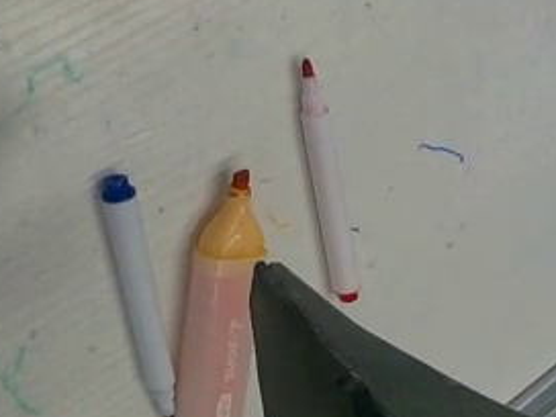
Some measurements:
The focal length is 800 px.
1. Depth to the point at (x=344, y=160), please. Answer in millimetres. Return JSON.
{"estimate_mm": 270}
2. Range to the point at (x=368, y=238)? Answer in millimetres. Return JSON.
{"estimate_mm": 289}
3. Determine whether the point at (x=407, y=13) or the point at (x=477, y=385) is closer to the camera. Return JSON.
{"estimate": "point at (x=407, y=13)"}
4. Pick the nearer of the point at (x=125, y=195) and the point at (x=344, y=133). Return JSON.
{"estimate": "point at (x=125, y=195)"}
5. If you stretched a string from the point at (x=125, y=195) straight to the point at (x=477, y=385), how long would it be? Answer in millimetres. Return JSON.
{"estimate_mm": 198}
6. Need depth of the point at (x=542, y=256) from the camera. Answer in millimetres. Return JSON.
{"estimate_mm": 351}
